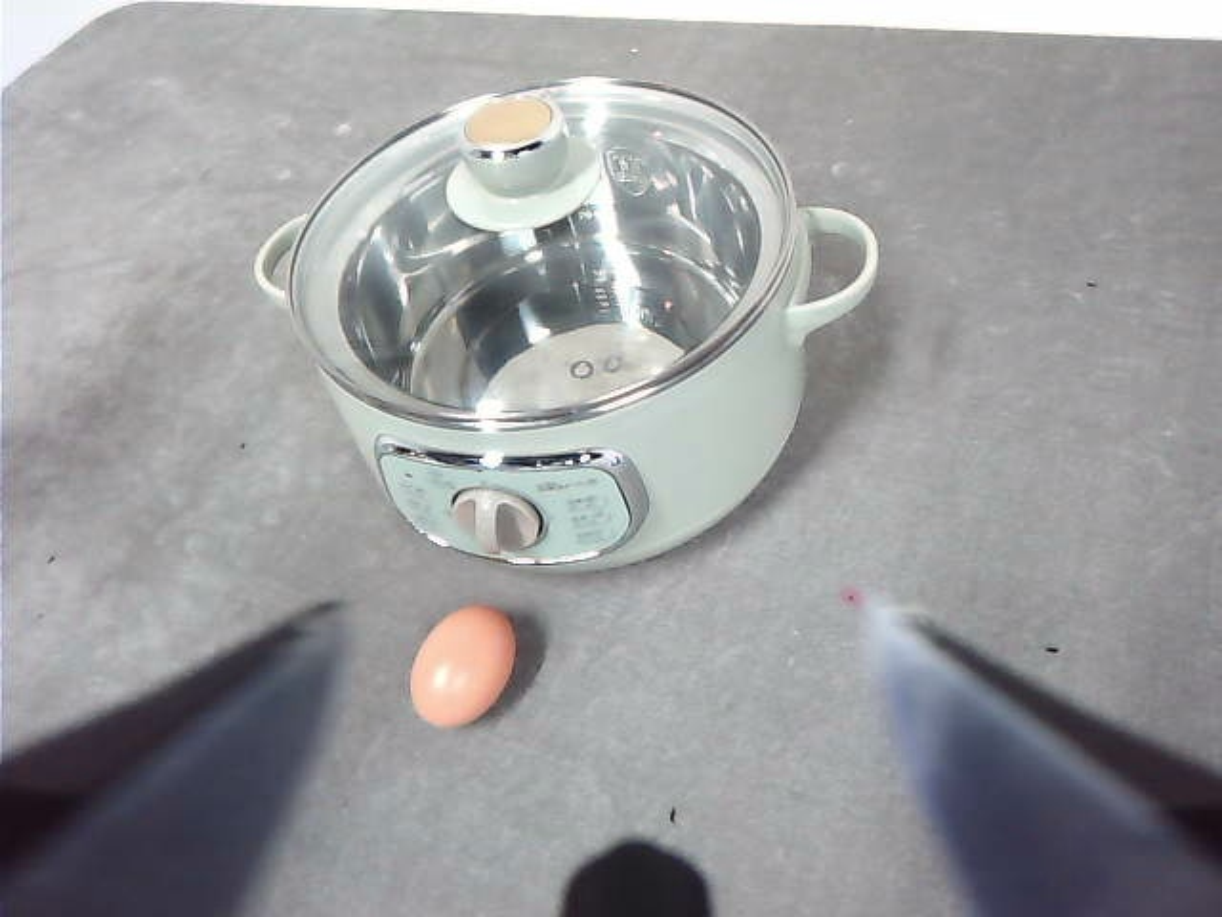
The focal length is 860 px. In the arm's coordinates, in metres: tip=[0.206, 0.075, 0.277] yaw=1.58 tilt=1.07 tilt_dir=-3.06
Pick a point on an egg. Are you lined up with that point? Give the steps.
Egg: pixel (463, 665)
Spot straight below the gripper: below the image
Offset right in the image ≈ -0.099 m
Offset up in the image ≈ 0.109 m
Image right, in the arm's axes = (cos(yaw), sin(yaw)) = (cos(1.58), sin(1.58)) = (-0.009, 1.000)
Image up, in the arm's axes = (-sin(yaw), cos(yaw)) = (-1.000, -0.009)
Move = offset right × image right + offset up × image up = -0.099 × (-0.009, 1.000) + 0.109 × (-1.000, -0.009) = (-0.108, -0.100) m
Target = tip + move = (0.206, 0.075) + (-0.108, -0.100) = (0.098, -0.025) m
Distance to move = √((-0.108)² + (-0.100)²) = 0.147 m
Lined up (within 0.02 m)? 0.147 ≥ 0.02, so no
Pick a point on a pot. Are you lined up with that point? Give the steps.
Pot: pixel (575, 449)
Spot straight below the gripper: below the image
Offset right in the image ≈ -0.037 m
Offset up in the image ≈ 0.156 m
Image right, in the arm's axes = (cos(yaw), sin(yaw)) = (cos(1.58), sin(1.58)) = (-0.009, 1.000)
Image up, in the arm's axes = (-sin(yaw), cos(yaw)) = (-1.000, -0.009)
Move = offset right × image right + offset up × image up = -0.037 × (-0.009, 1.000) + 0.156 × (-1.000, -0.009) = (-0.156, -0.038) m
Target = tip + move = (0.206, 0.075) + (-0.156, -0.038) = (0.050, 0.037) m
Distance to move = √((-0.156)² + (-0.038)²) = 0.161 m
Lined up (within 0.02 m)? 0.161 ≥ 0.02, so no
